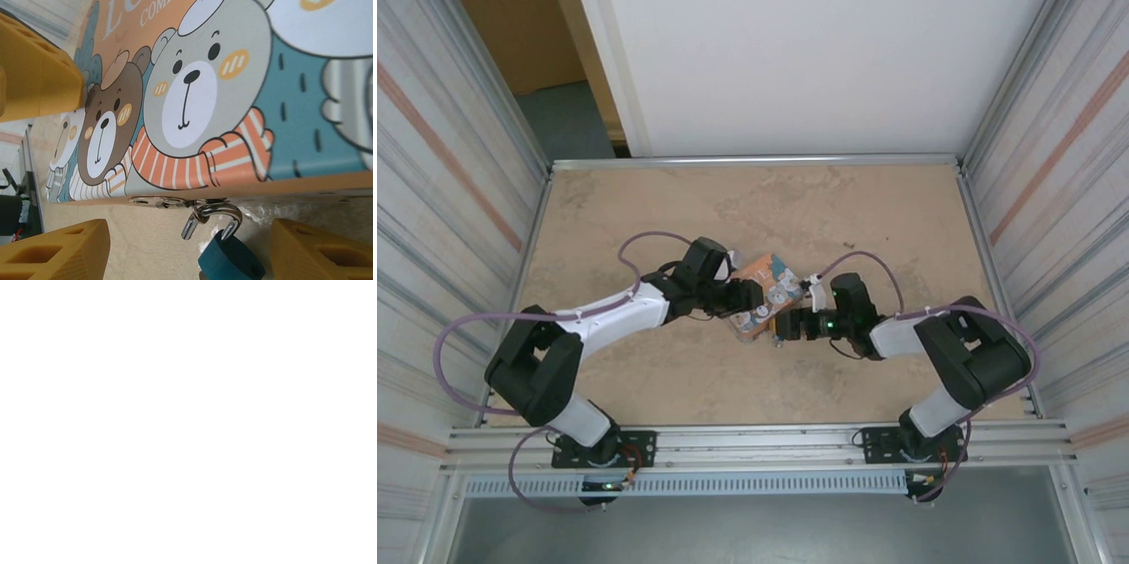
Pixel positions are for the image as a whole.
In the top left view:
Query: I want to know how far the padlock seen at <233, 266> is from the camera.
Result: approx. 9.7 centimetres
Query: Less than 16 centimetres from the camera: is that where the spot at pixel <118, 113> is? Return a boolean.
Result: true
Query: What is the distance between the camera and the spot at pixel <315, 267>?
Result: approx. 6.1 centimetres
Query: Camera distance of the spot at pixel <30, 192>?
Result: approx. 41.9 centimetres
